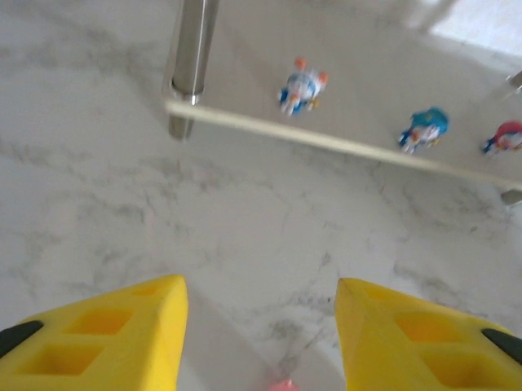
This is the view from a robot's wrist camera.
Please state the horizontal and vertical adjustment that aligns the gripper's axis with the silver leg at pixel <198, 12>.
4.4 cm left, 7.4 cm up

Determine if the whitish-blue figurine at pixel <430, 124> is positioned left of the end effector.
no

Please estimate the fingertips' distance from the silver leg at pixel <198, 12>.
approx. 18.8 cm

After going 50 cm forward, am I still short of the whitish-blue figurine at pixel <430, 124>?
no

